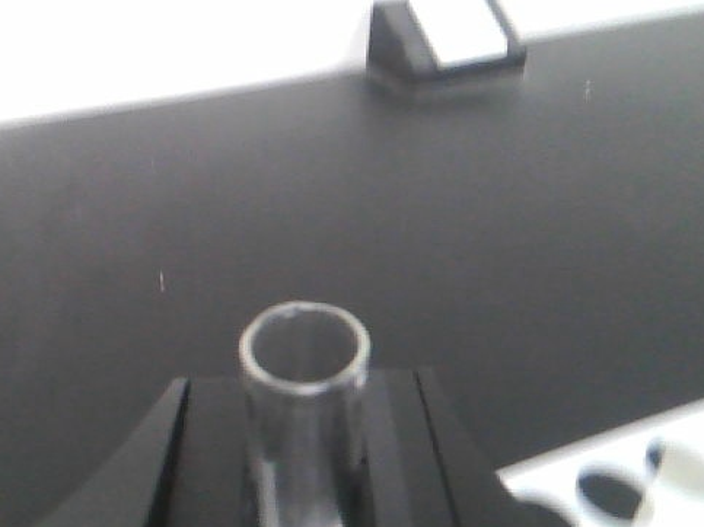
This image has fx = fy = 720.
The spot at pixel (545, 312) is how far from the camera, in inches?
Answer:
17.9 inches.
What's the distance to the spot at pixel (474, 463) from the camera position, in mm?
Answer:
91 millimeters.
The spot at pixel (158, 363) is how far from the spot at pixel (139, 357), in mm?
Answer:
12 millimeters.
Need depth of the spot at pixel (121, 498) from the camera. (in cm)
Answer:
8.1 centimeters.
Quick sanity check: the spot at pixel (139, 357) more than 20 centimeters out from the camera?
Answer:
Yes.
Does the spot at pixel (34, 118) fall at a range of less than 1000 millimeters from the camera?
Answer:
Yes.
